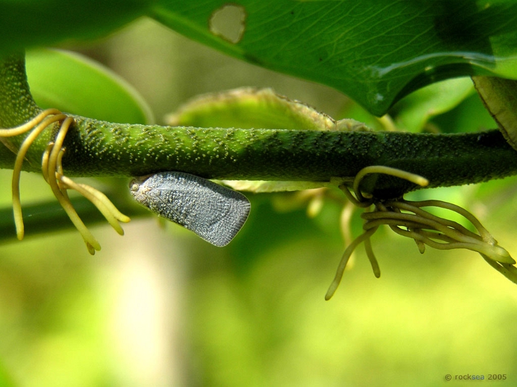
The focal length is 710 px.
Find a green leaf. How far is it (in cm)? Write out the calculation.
Position in the image: (83, 88)
Edge pixels: (26, 64), (152, 117)
Size in the image = √((152 - 26)² + (117 - 64)²) = 137 px
Actual size ≈ 1.3 cm
Distance from the camera = focal length × actual size / size in the image = 710 × 1.3 / 137 = 6.7 cm
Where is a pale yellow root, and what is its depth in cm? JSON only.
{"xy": [19, 168], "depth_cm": 4.3}
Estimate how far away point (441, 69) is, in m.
0.050
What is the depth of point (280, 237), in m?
0.091
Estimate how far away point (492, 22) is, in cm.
4.7
